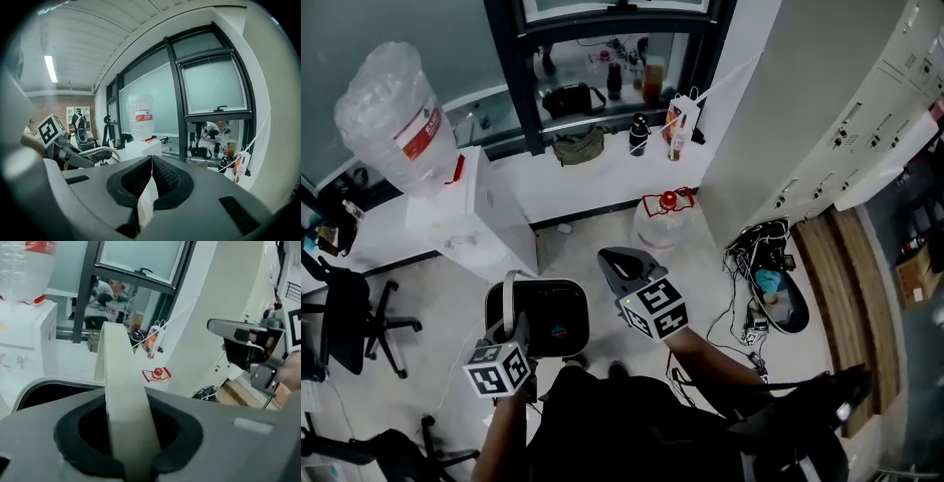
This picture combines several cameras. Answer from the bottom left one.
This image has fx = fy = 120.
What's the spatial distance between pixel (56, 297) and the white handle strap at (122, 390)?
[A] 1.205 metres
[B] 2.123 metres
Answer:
[A] 1.205 metres
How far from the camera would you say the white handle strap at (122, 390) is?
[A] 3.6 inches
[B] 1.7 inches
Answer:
[A] 3.6 inches
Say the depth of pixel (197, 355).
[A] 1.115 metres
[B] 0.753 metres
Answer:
[A] 1.115 metres
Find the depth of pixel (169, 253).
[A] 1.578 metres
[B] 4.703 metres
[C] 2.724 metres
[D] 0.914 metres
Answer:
[D] 0.914 metres
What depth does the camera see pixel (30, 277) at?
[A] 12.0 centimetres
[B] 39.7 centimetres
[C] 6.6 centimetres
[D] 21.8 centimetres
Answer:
[D] 21.8 centimetres
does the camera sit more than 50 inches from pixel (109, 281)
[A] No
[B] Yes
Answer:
[A] No
